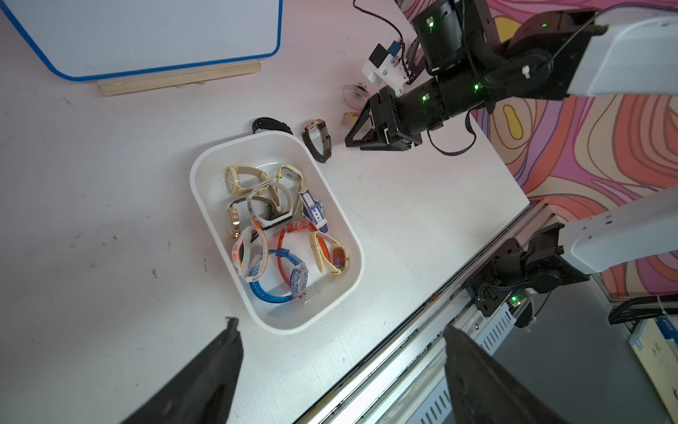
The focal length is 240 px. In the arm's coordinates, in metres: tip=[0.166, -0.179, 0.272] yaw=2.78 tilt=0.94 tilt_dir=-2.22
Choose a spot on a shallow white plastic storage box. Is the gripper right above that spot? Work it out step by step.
Shallow white plastic storage box: at (293, 324)
Spot straight below the gripper: (278, 329)
Error right in the picture ≈ 0.020 m
Error up in the picture ≈ 0.004 m
Picture right, in the arm's axes = (cos(yaw), sin(yaw)) = (cos(2.78), sin(2.78)) = (-0.935, 0.354)
Picture up, in the arm's axes = (-sin(yaw), cos(yaw)) = (-0.354, -0.935)
Move = error right × picture right + error up × picture up = 0.020 × (-0.935, 0.354) + 0.004 × (-0.354, -0.935) = (-0.020, 0.003) m
Target = tip + move = (0.166, -0.179) + (-0.020, 0.003) = (0.146, -0.176) m
Distance to move = √((-0.020)² + 0.003²) = 0.02022 m
Lined up (within 0.02 m)? 0.02022 ≥ 0.02, so no
